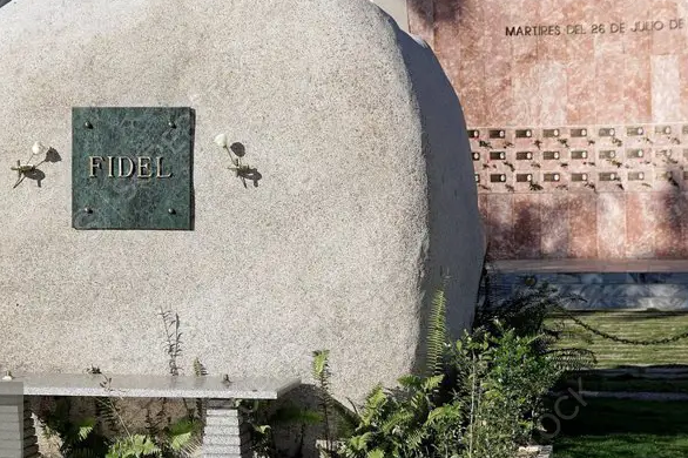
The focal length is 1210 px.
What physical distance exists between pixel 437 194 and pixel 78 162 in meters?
2.52

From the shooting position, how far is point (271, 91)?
834 cm

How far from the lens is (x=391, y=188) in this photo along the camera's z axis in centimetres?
822

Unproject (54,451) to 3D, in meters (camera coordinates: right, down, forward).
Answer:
(-2.05, 1.57, 8.54)

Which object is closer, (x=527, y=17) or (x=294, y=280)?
(x=294, y=280)

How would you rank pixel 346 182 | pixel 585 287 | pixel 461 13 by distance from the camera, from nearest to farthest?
pixel 346 182 → pixel 585 287 → pixel 461 13

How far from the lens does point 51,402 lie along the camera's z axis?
8538 millimetres

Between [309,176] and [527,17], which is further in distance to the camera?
[527,17]

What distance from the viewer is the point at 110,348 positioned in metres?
8.40

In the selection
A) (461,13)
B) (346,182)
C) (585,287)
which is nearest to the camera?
(346,182)

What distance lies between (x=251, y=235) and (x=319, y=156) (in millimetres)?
715

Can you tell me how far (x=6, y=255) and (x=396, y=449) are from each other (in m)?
3.01

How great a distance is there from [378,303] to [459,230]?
111 centimetres

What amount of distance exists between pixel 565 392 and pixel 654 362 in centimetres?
325

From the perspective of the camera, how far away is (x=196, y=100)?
27.5ft

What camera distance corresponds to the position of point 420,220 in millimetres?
8249

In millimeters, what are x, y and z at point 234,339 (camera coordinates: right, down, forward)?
(-751, 757, 8286)

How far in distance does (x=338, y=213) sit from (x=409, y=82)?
107 centimetres

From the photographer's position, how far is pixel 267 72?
835cm

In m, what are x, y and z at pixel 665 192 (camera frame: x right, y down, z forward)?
(6.13, -0.72, 23.49)

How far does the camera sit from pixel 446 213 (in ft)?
28.3

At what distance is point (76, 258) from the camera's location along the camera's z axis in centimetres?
840

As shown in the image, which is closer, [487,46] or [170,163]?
[170,163]
